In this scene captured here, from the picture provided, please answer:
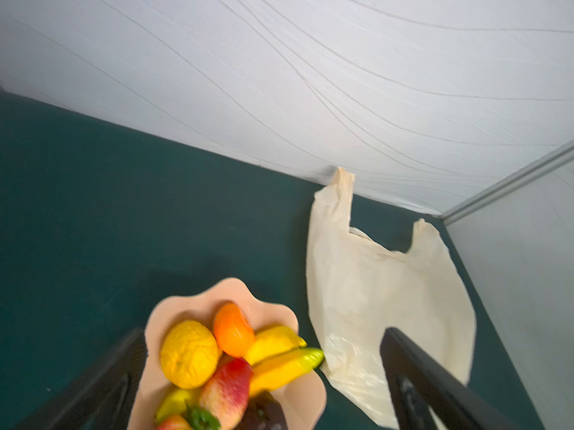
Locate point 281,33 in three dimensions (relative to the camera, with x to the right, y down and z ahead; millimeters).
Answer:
(-10, -243, 340)

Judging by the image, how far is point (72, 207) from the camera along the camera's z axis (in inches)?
13.16

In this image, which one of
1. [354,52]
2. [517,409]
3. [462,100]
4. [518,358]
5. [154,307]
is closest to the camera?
[154,307]

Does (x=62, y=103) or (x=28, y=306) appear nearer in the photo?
(x=28, y=306)

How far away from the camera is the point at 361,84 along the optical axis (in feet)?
1.398

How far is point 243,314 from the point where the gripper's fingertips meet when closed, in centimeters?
25.0

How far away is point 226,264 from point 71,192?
265mm

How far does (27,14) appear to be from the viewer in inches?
10.79

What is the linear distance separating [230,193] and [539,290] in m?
0.777

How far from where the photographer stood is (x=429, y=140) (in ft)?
1.872

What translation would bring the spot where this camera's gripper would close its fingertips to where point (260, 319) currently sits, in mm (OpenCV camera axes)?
(-30, 90, 247)

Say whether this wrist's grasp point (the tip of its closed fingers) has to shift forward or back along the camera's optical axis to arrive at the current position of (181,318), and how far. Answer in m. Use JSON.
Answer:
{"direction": "forward", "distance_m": 0.195}

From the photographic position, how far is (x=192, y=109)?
41.5 cm

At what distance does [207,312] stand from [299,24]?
0.394 m

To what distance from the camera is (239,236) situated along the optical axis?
0.450m

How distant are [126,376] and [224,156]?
0.488 m

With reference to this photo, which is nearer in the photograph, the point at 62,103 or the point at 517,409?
the point at 62,103

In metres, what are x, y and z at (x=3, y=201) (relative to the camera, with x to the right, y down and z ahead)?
(-0.396, -0.017, 0.296)

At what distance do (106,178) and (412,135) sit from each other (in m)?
0.608

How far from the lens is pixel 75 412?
0.058 meters

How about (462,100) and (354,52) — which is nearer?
(354,52)

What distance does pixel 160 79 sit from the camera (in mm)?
363

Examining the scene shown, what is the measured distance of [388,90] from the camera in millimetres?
446

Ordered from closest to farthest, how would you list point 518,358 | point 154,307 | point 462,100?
point 154,307 → point 462,100 → point 518,358

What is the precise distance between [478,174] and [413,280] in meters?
0.354

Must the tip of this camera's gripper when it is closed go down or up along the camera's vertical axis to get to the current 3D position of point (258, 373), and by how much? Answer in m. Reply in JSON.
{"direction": "down", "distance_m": 0.135}

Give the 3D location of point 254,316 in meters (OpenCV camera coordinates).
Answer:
(-0.047, 0.134, 0.339)
